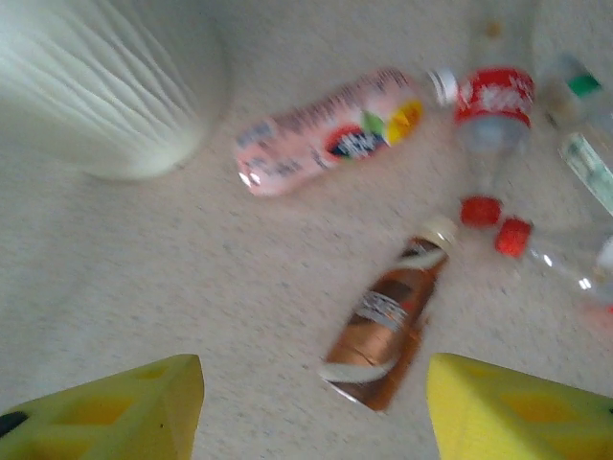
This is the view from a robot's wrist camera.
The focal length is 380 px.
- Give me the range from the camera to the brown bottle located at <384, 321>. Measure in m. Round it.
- The camera is 0.27 m from the brown bottle located at <384, 321>.
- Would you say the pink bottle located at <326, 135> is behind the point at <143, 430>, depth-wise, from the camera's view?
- Yes.
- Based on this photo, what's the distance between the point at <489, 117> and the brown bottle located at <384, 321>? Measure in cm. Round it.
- Straight line: 18 cm.
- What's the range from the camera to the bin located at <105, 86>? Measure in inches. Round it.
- Around 11 in.
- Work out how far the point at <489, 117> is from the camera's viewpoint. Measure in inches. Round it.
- 12 in.
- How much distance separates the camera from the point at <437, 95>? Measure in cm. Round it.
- It's roughly 33 cm from the lens.
